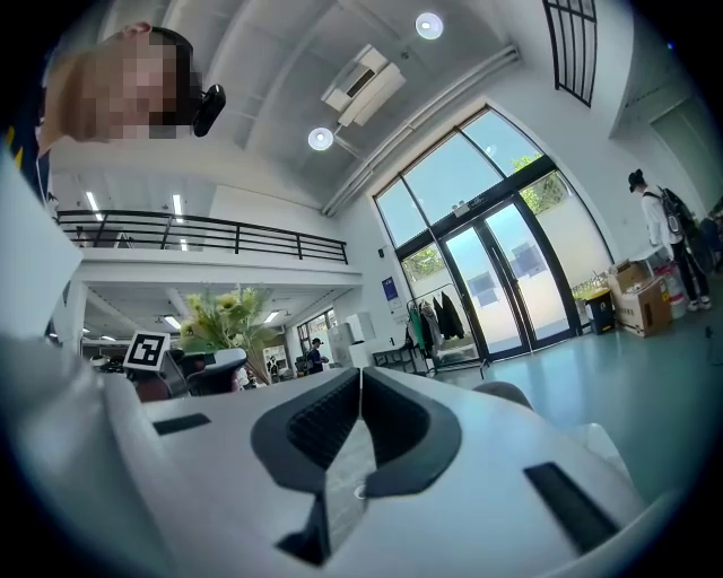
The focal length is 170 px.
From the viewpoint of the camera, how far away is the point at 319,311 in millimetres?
5696

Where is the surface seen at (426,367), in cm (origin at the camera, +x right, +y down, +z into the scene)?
(121.3, 158.8, 290.8)

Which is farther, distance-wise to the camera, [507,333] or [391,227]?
[391,227]

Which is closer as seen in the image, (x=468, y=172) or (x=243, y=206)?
(x=468, y=172)

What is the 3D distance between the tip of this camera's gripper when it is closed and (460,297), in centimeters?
321.5

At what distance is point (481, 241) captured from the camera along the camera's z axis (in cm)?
260.6

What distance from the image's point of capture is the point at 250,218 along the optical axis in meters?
3.166

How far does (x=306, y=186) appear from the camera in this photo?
447.9 cm

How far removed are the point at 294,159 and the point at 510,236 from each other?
17.592ft

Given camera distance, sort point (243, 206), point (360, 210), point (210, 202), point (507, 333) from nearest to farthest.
point (507, 333) → point (210, 202) → point (243, 206) → point (360, 210)

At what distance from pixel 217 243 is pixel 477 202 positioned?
186.05 inches

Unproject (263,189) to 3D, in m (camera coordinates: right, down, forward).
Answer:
(-2.440, -2.345, 3.580)

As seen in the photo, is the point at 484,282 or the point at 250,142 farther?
the point at 250,142

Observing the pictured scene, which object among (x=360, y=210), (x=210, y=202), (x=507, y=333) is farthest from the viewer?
(x=360, y=210)

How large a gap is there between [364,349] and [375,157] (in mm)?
4375

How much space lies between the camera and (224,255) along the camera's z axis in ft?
7.391

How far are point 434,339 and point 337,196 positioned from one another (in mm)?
4142

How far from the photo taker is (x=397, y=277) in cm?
347.9

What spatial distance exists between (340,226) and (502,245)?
4.074 m

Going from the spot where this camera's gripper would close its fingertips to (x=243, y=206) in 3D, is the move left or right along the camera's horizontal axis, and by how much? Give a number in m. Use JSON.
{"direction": "left", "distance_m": 2.635}

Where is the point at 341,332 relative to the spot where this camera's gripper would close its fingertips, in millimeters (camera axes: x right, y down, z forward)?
(-492, 1161, 3982)

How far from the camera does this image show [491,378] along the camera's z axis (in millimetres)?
1823

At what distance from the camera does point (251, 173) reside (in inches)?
133.97

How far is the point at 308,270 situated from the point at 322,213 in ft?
7.688

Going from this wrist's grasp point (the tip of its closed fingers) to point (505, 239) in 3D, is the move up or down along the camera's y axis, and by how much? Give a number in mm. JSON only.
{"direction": "up", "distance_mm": 782}

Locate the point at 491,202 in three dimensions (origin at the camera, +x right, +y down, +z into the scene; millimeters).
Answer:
(2271, -1412, 2390)

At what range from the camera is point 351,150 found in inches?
138.59
